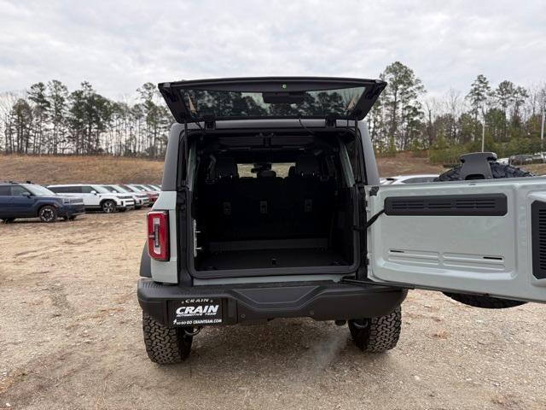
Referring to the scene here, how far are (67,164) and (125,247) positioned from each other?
148 ft

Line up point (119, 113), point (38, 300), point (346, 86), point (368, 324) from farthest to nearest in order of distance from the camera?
point (119, 113), point (38, 300), point (368, 324), point (346, 86)

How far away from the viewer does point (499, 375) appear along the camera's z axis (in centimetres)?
307

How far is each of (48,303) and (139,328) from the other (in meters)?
1.72

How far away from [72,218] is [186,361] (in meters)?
15.0

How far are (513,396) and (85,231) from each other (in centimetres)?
1225

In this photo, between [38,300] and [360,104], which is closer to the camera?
[360,104]

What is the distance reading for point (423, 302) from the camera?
4.91m

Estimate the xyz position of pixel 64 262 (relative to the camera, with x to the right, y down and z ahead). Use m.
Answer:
(-4.03, 1.11, 7.77)

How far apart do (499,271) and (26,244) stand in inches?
429

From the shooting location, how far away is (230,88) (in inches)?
104

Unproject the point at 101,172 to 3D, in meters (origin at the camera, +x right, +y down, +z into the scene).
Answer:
(-19.53, -3.65, 45.91)

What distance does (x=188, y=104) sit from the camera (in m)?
2.79

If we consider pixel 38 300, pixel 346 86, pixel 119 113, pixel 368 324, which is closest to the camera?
pixel 346 86

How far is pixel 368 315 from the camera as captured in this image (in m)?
2.75

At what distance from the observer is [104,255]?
8414mm

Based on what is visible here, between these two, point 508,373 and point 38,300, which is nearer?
point 508,373

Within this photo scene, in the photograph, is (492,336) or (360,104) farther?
(492,336)

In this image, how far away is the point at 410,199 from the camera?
255cm

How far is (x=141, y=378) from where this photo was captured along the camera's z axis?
10.2ft

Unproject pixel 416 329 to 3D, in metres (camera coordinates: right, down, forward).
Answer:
(1.44, 1.25, 4.04)

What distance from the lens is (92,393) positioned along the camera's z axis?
9.58 ft

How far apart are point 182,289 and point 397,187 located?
1622mm
